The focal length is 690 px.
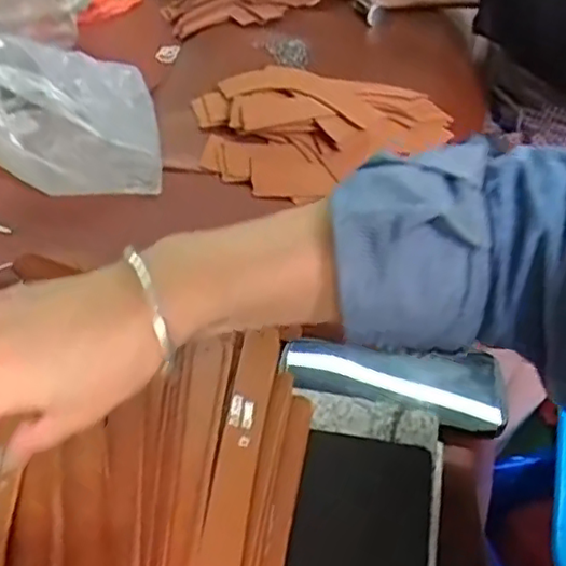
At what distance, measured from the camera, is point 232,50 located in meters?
0.965

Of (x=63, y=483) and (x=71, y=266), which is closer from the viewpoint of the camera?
(x=63, y=483)

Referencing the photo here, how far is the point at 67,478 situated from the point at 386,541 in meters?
0.163

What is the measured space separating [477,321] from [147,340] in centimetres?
14.9

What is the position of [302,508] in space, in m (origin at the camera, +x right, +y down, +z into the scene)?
(0.010, 0.117, 0.348)

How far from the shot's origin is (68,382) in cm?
27.0

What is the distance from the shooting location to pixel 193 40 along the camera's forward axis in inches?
39.21

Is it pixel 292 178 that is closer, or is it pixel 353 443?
pixel 353 443

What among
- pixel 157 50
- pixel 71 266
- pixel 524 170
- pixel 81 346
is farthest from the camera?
pixel 157 50

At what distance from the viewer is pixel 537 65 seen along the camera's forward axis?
863 mm

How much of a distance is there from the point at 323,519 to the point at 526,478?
0.493 m

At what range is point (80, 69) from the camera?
767 millimetres

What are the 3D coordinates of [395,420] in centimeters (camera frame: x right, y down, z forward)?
(6.6, 8.1, 39.9)

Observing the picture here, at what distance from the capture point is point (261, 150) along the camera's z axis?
734 mm

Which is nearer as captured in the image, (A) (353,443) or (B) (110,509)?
(B) (110,509)

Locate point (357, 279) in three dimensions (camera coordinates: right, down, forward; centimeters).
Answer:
(3.1, -0.1, 28.8)

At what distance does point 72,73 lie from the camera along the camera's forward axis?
74.7 centimetres

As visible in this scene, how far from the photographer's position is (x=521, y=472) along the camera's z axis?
76.7 cm

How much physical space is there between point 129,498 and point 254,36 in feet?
2.577

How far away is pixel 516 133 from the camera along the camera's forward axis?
3.135ft

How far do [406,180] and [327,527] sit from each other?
0.582 feet

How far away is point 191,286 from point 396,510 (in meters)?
0.169

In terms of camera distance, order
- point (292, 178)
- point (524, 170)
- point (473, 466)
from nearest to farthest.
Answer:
point (524, 170) < point (473, 466) < point (292, 178)
